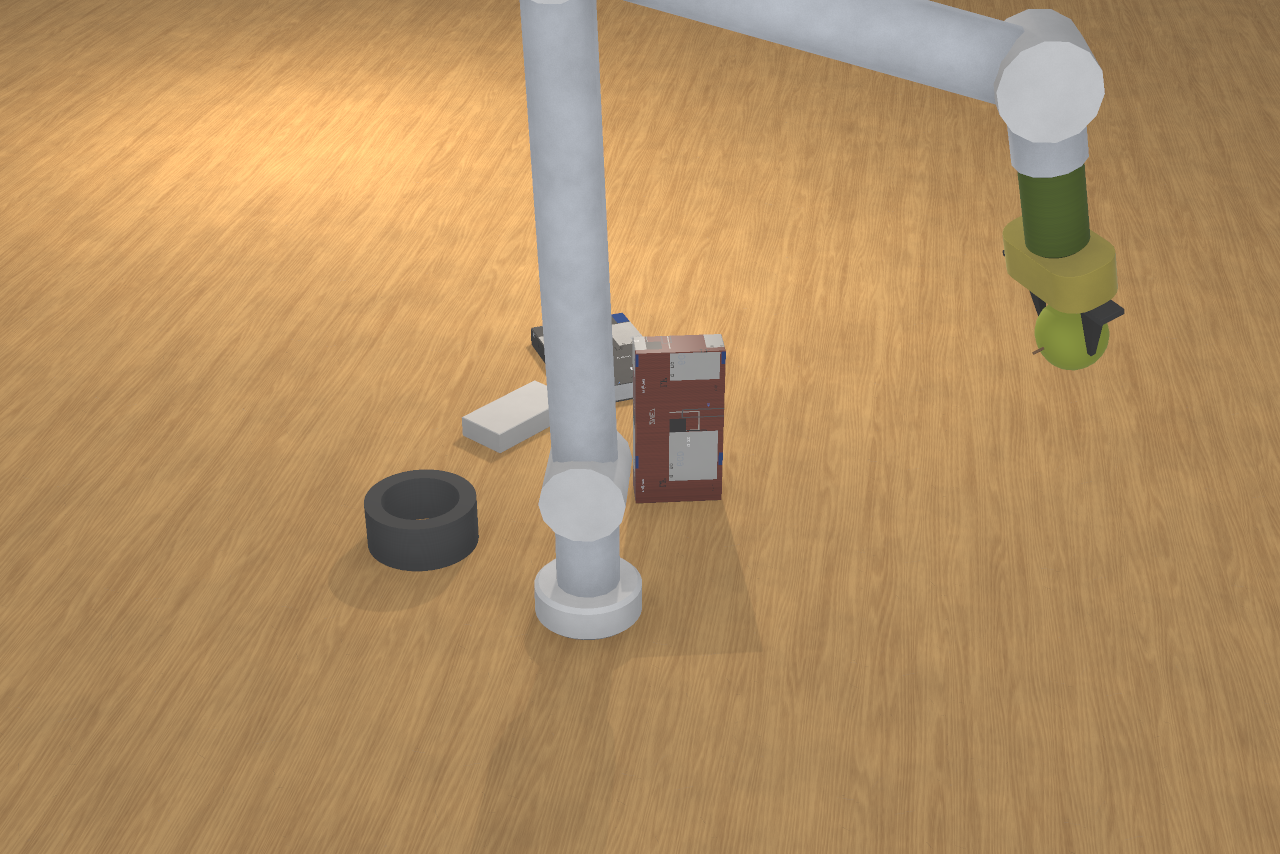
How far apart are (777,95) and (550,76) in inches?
63.32

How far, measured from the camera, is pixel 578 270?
1.321 metres

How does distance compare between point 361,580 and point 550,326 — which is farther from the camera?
point 361,580

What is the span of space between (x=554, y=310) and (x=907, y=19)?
36.7 cm

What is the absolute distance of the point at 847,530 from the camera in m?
1.639

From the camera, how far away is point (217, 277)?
7.076 ft

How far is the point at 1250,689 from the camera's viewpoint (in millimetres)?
1424

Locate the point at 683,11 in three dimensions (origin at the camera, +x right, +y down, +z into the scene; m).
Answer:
(0.032, -0.304, 1.206)

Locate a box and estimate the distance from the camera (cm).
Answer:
(509,418), 178.5 cm

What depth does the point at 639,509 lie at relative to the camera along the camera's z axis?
5.485 ft

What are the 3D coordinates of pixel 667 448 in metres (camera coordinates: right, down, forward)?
(0.028, 0.022, 1.651)

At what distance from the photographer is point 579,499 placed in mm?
1415

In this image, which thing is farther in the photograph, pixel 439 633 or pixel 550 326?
pixel 439 633

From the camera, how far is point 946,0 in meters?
3.304

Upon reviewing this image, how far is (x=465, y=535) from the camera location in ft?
5.203

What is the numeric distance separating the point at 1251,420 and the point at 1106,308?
2.123 ft

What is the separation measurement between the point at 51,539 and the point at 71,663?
211mm

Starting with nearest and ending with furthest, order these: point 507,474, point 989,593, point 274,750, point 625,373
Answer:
1. point 274,750
2. point 989,593
3. point 507,474
4. point 625,373
